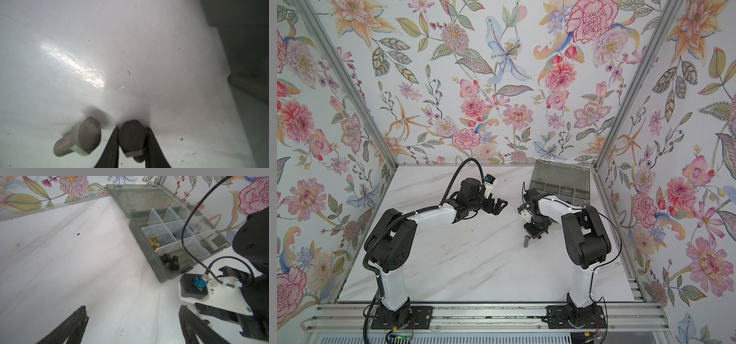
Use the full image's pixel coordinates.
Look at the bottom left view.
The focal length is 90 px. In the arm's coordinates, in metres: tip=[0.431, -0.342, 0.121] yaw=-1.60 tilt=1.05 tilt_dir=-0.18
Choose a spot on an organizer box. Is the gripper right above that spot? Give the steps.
Organizer box: pixel (153, 260)
Going straight down, the gripper lands at: (119, 316)
Gap right in the image: about 0.069 m
Gap up in the image: about 0.108 m
Image right, in the arm's axes = (cos(yaw), sin(yaw)) = (cos(-1.60), sin(-1.60)) = (-0.029, -1.000)
Image up, in the arm's axes = (-sin(yaw), cos(yaw)) = (1.000, -0.029)
Move = gap right * image right + gap up * image up = 0.069 * (-0.029, -1.000) + 0.108 * (1.000, -0.029) = (0.106, -0.072) m
Goal = tip + move = (0.431, -0.342) + (0.106, -0.072) = (0.537, -0.414) m
Length of the move = sqrt(0.106^2 + (-0.072)^2) = 0.128 m
Lined up (within 0.02 m)? 0.128 >= 0.02, so no
